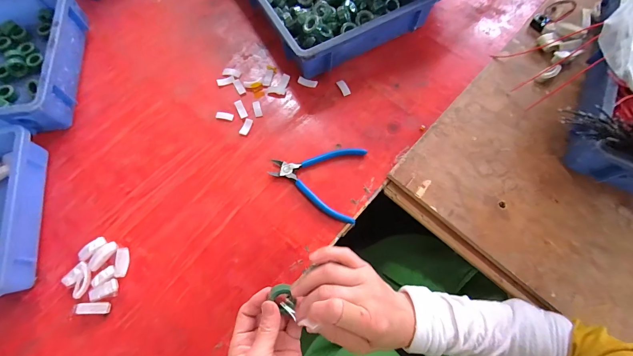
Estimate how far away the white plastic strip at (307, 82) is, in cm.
53.4
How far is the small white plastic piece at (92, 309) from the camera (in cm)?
40.5
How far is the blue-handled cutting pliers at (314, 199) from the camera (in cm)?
46.5
